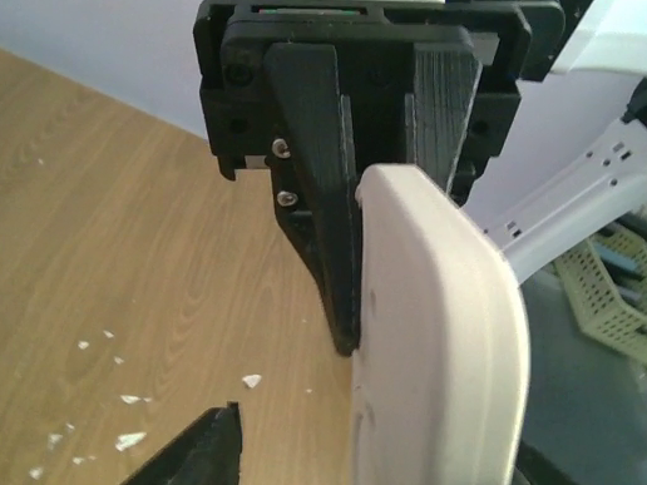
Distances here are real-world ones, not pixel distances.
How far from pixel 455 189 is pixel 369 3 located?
0.228 ft

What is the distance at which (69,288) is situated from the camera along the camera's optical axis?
445 millimetres

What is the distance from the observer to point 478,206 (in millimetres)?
807

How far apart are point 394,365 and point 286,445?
396 millimetres

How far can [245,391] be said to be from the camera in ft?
1.494

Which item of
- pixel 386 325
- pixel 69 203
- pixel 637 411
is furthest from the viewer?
pixel 637 411

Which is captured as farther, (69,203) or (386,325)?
(69,203)

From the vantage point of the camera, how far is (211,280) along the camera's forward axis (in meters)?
0.524

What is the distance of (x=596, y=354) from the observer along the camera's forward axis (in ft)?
2.523

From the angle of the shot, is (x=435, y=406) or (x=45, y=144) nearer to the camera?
(x=435, y=406)

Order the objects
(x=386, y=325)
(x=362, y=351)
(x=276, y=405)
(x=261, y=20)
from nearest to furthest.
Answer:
(x=386, y=325) < (x=362, y=351) < (x=261, y=20) < (x=276, y=405)

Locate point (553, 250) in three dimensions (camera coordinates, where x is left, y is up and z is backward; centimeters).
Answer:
(-20.3, -0.7, -42.6)

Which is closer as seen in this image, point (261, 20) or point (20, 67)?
point (261, 20)

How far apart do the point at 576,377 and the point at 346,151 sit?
2.375 feet

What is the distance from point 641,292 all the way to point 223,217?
787 millimetres

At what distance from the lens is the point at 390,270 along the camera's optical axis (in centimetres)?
8.3

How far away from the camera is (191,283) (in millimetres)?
510

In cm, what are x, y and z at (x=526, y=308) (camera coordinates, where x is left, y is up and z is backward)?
(-32.2, -10.6, -76.5)

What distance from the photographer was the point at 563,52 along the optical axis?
247 mm

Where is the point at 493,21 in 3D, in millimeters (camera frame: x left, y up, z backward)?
(-52, 67, -149)

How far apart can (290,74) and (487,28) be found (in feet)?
0.219

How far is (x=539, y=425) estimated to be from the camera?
0.603 m
